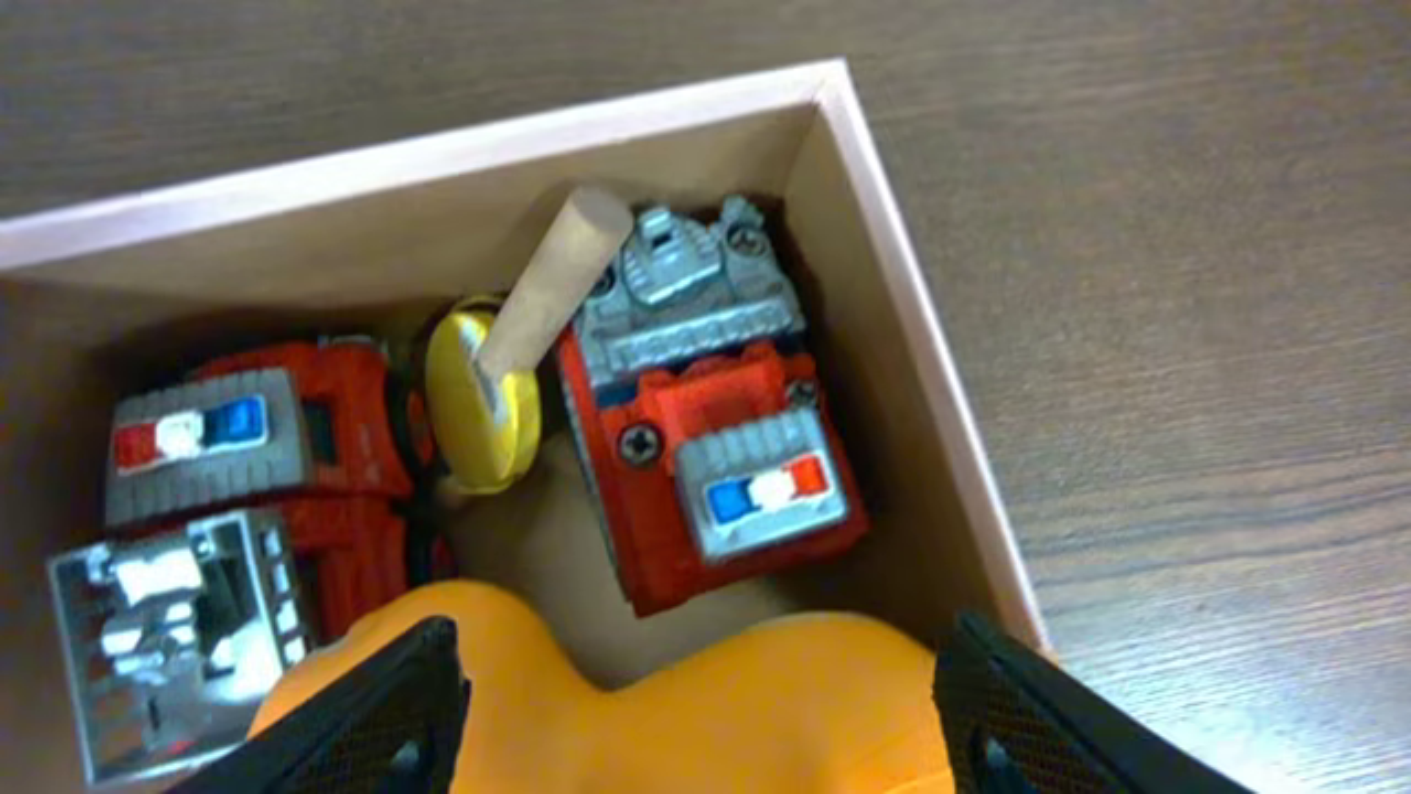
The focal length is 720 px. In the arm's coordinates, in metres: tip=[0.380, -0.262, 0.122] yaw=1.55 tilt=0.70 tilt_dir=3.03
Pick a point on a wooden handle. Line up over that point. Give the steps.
Wooden handle: at (589, 230)
Where the gripper would land: (677, 618)
Gap right in the image ≈ -0.022 m
Gap up in the image ≈ 0.081 m
Image right, in the arm's axes = (cos(yaw), sin(yaw)) = (cos(1.55), sin(1.55)) = (0.021, 1.000)
Image up, in the arm's axes = (-sin(yaw), cos(yaw)) = (-1.000, 0.021)
Move = gap right × image right + gap up × image up = -0.022 × (0.021, 1.000) + 0.081 × (-1.000, 0.021) = (-0.081, -0.020) m
Goal = tip + move = (0.380, -0.262) + (-0.081, -0.020) = (0.299, -0.282) m
Length of the move = √((-0.081)² + (-0.020)²) = 0.083 m
Lined up already (within 0.02 m)? 0.083 ≥ 0.02, so no
